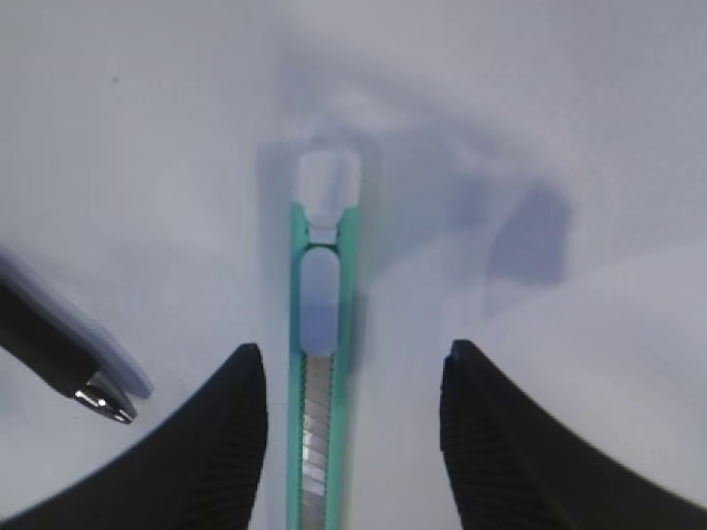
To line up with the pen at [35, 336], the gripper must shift left.
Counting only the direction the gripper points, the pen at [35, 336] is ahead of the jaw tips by 0.8 in.
